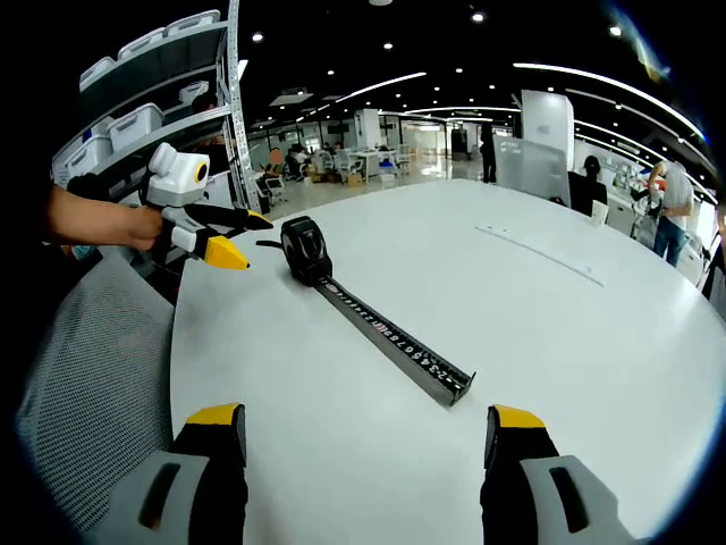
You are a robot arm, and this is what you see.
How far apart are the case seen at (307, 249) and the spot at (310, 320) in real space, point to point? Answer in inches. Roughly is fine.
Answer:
~4 in
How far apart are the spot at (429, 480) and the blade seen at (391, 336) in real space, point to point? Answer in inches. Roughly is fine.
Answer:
~5 in
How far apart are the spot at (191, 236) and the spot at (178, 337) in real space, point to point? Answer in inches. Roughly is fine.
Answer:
~7 in
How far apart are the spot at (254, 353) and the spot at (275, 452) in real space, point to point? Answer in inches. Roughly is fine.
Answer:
~5 in
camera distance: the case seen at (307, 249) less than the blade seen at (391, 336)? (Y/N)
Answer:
N
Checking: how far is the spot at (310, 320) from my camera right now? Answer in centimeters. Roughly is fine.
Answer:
~26 cm
